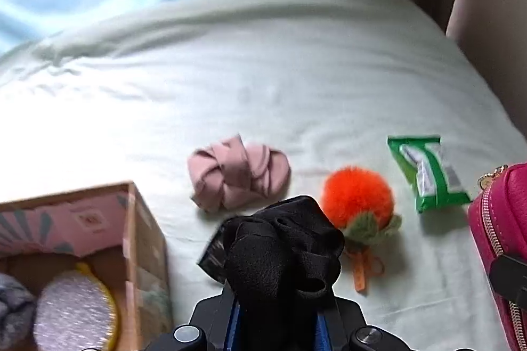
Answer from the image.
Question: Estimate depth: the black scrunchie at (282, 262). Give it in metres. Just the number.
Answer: 0.093

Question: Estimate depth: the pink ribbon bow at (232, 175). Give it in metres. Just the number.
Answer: 0.329

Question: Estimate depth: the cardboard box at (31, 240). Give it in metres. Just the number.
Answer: 0.275

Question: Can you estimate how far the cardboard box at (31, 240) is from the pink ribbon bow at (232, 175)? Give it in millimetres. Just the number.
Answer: 233

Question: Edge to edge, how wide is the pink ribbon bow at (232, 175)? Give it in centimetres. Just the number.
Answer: 7.4

